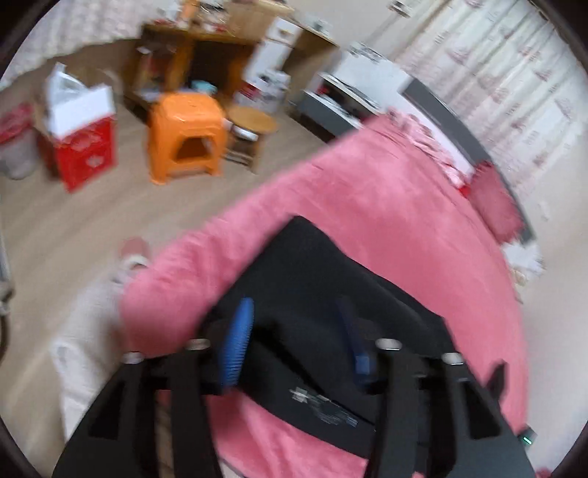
what is the distance from camera to the spot at column 411, row 117 minus the distance to the spot at column 394, row 300
Tell me briefly.
It's 107.4 cm deeper.
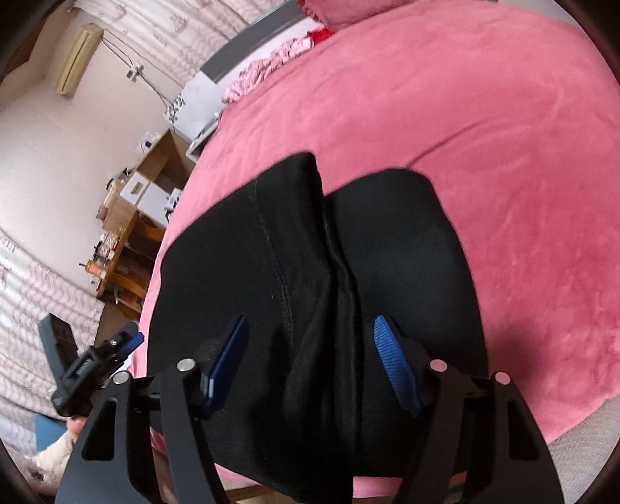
what is the distance from camera to the spot at column 151, row 258 minus the distance to the spot at column 460, row 323
Tell me briefly.
It's 145.3 cm deeper.
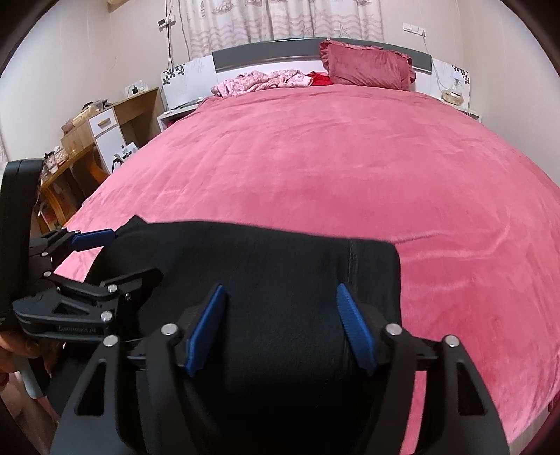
what is the distance from camera to the spot at column 341, row 78 minus the distance to the spot at column 193, row 180
Tell me briefly.
It's 89.4 cm deeper.
